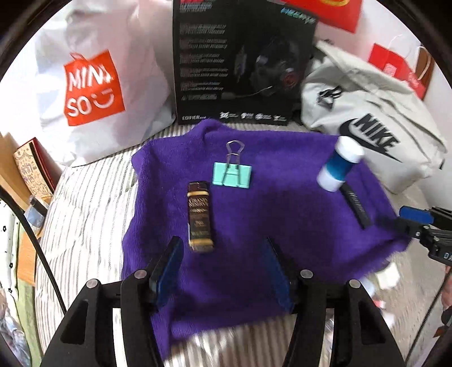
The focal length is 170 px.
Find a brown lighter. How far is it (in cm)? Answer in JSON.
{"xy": [199, 217], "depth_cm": 16.7}
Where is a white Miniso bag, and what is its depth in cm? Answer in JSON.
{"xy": [93, 84], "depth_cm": 11.4}
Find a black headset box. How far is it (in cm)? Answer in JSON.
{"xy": [240, 62], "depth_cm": 19.2}
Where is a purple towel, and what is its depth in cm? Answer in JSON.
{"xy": [282, 214], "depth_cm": 18.6}
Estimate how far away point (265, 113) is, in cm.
27.4
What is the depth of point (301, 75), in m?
0.210
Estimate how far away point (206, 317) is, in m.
0.120
